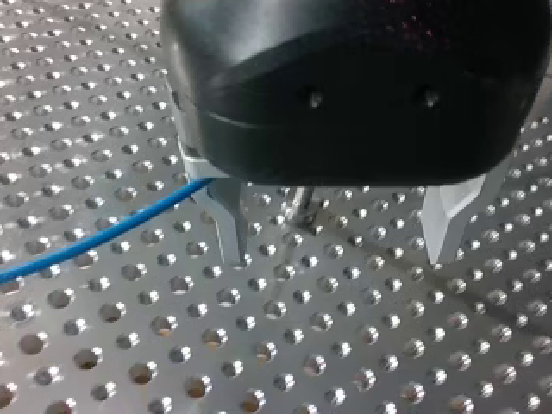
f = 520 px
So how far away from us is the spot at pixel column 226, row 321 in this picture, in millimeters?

Approximately 210 mm.

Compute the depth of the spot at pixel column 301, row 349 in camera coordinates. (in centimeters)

Approximately 20.7 cm.

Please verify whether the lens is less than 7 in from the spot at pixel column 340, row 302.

No.

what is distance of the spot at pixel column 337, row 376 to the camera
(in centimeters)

Approximately 20.1 cm.

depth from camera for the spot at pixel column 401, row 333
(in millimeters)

Approximately 220 mm.

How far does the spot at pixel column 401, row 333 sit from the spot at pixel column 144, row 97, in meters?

Approximately 0.188 m.

